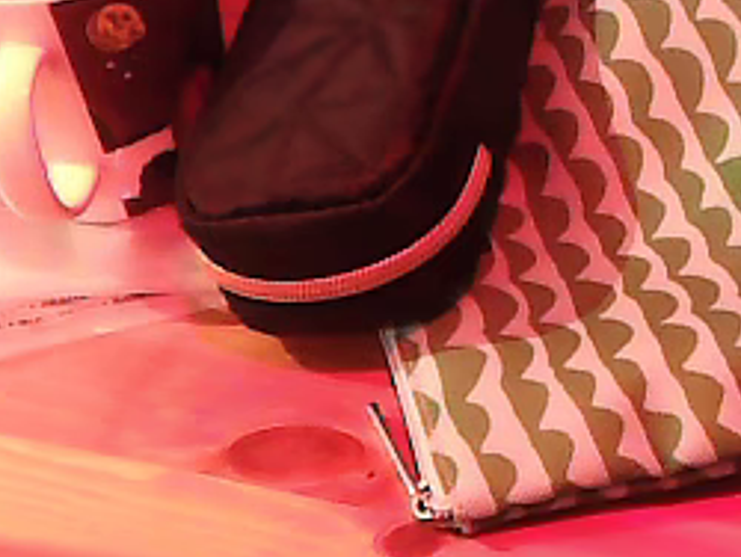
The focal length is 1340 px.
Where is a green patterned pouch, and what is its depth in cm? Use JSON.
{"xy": [718, 199], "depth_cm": 35.3}
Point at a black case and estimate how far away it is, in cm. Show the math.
Location: (374, 34)
Opposite edges: (251, 6), (526, 79)
Size in pixels = sqrt((526 - 251)**2 + (79 - 6)**2) = 285 px
Actual size ~ 8.0 cm
Depth = focal length * actual size / size in pixels = 1340 * 8.0 / 285 = 37.6 cm
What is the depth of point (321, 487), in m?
0.324
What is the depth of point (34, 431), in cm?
34.1
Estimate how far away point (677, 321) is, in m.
0.323
